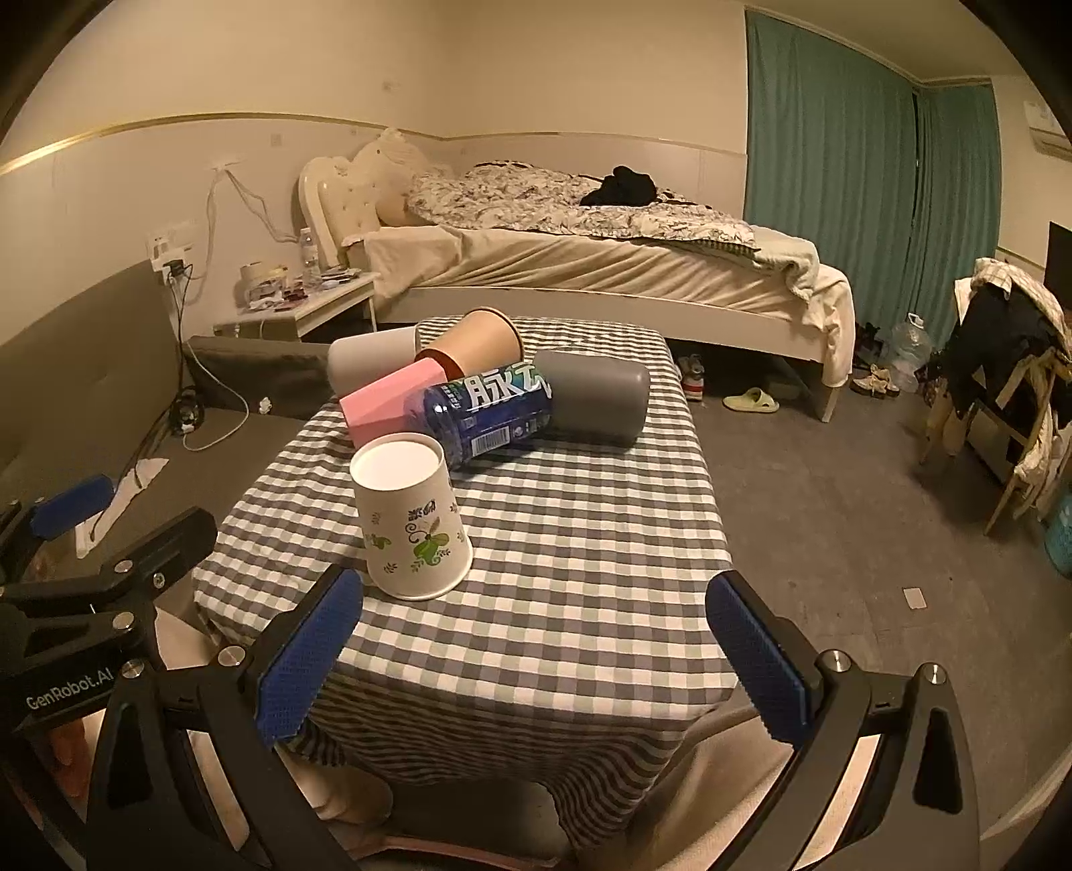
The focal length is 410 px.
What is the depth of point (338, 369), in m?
0.40
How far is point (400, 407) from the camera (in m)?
0.34
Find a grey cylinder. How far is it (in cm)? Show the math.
Position in the image: (597, 394)
Edge pixels: (551, 391), (646, 405)
Size in pixels = √((646 - 551)² + (405 - 391)²) = 96 px
True size ≈ 8.1 cm
Distance = focal length · true size / size in pixels = 410 · 8.1 / 96 = 34.6 cm
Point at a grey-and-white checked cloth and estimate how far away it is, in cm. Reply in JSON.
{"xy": [567, 666], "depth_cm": 19.9}
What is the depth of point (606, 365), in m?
0.35
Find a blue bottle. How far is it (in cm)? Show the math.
Position in the image: (474, 415)
Edge pixels: (467, 376), (499, 447)
Size in pixels = √((499 - 467)² + (447 - 376)²) = 78 px
True size ≈ 6.1 cm
Distance = focal length · true size / size in pixels = 410 · 6.1 / 78 = 32.1 cm
